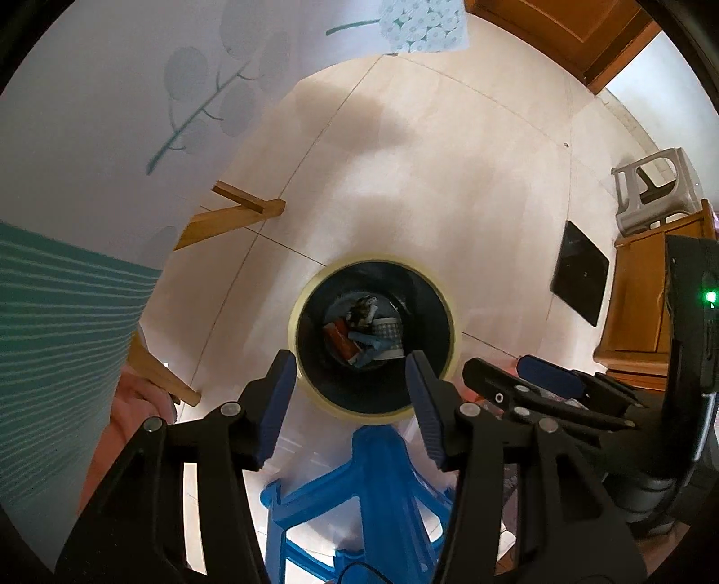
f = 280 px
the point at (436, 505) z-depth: 44 cm
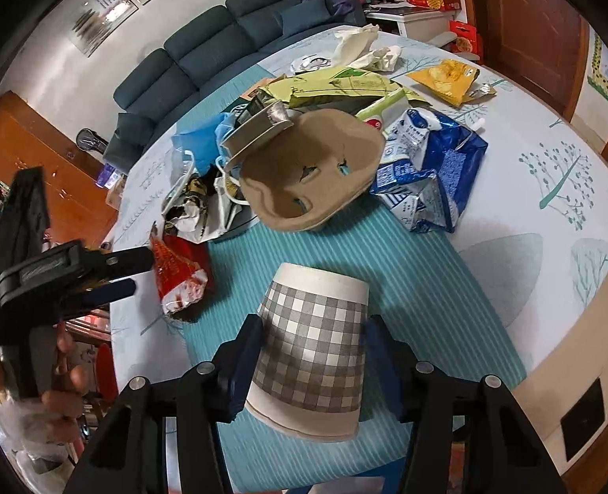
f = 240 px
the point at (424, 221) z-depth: 16 cm
